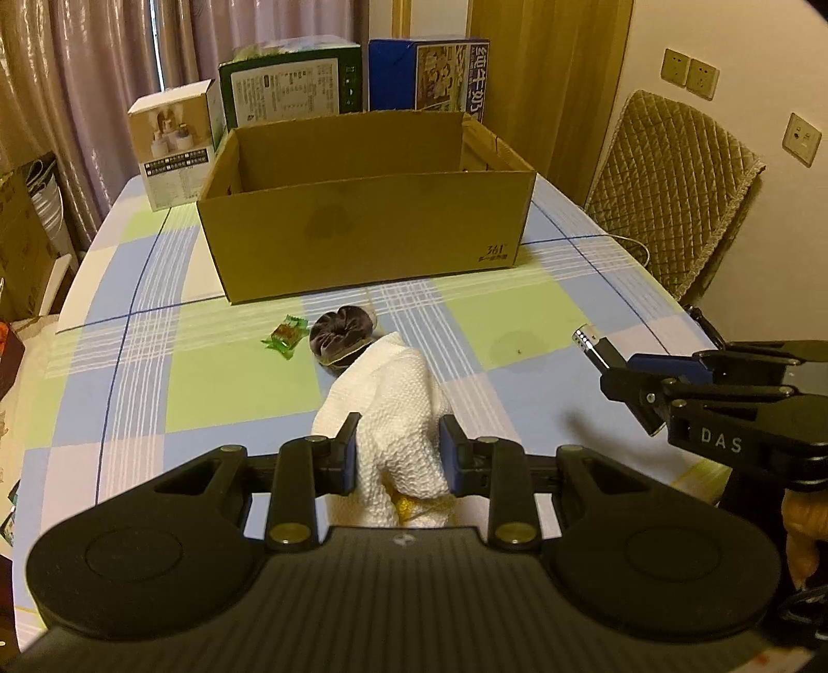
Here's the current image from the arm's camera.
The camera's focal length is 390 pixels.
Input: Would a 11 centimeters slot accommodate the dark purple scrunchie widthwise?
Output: Yes
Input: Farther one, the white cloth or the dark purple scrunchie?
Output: The dark purple scrunchie
